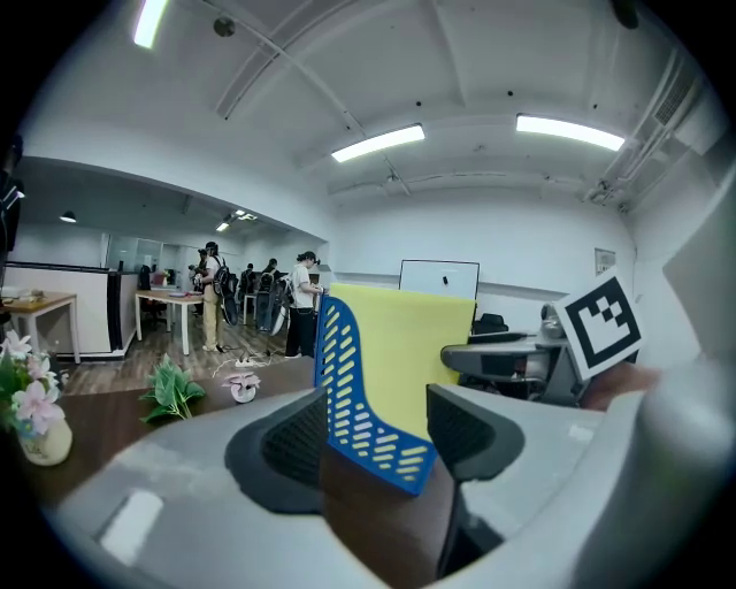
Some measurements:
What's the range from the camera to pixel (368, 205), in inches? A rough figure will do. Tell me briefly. From the viewpoint of this photo, pixel (368, 205) is 126 inches away.
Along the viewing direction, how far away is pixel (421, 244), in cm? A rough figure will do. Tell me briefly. Pixel (421, 244) has a depth from the camera of 274 centimetres.
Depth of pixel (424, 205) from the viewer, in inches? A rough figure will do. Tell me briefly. From the viewpoint of this photo, pixel (424, 205) is 107 inches away.
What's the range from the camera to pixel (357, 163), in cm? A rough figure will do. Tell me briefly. The depth of pixel (357, 163) is 249 centimetres.
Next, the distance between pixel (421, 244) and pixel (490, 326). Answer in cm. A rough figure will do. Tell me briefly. Pixel (421, 244) and pixel (490, 326) are 166 centimetres apart.
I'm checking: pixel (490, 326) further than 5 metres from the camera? No
